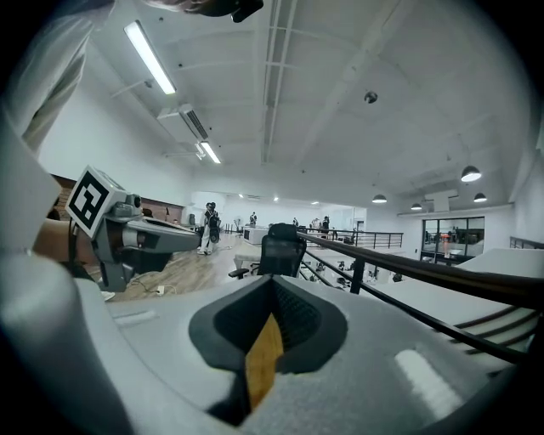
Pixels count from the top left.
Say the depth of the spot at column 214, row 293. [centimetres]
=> I'd estimate 7 centimetres.
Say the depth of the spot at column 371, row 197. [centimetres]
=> I'd estimate 420 centimetres.
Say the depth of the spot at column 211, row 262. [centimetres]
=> I'd estimate 291 centimetres.
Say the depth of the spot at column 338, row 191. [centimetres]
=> I'd estimate 422 centimetres.
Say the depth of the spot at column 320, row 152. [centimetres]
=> I'd estimate 350 centimetres.
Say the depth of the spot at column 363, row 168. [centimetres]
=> I'd estimate 382 centimetres.
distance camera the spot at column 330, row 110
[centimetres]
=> That's 207 centimetres.
